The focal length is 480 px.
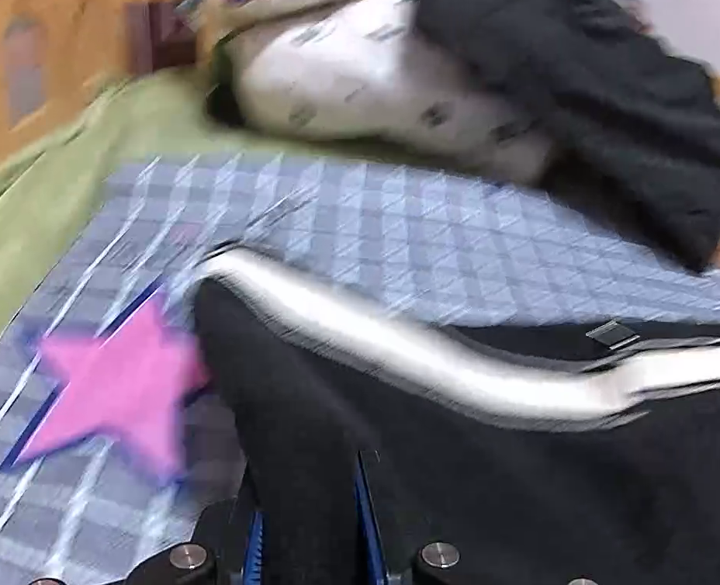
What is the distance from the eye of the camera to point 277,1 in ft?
1.719

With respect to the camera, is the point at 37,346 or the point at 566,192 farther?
the point at 566,192

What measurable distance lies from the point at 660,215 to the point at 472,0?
1.061 ft

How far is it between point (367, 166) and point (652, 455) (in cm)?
38.3

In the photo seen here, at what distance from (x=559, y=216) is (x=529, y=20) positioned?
0.238m

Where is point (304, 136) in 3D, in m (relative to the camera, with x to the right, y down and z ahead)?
(-0.071, -0.211, 0.617)

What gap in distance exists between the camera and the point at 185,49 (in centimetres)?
151.4

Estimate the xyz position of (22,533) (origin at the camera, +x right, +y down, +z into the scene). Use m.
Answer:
(-0.169, 0.119, 0.174)

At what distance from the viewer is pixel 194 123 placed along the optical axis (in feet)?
2.241

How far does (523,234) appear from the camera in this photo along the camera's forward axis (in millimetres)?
474

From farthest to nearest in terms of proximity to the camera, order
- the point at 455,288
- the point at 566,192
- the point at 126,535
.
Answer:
the point at 566,192 > the point at 455,288 > the point at 126,535

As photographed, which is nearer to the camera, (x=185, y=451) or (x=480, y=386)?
(x=185, y=451)

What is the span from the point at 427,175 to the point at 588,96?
21.2cm

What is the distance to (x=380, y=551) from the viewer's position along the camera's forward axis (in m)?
0.078

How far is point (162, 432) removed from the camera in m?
0.246

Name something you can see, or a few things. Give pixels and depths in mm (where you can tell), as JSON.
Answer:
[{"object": "pink star", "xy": [122, 386], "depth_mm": 267}, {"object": "pants", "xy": [552, 487]}]

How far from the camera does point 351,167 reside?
1.617 feet

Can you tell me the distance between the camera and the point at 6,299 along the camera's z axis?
315 millimetres
